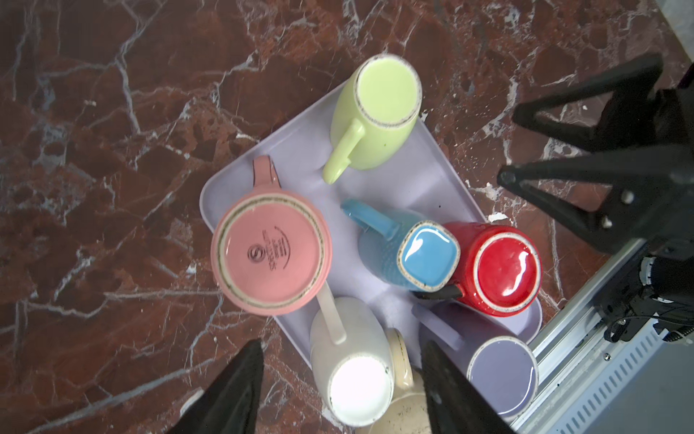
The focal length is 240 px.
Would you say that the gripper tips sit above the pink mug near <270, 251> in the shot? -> no
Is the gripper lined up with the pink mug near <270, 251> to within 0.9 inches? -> no
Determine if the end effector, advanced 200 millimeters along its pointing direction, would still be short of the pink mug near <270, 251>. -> no
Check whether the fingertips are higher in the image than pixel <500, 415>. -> yes
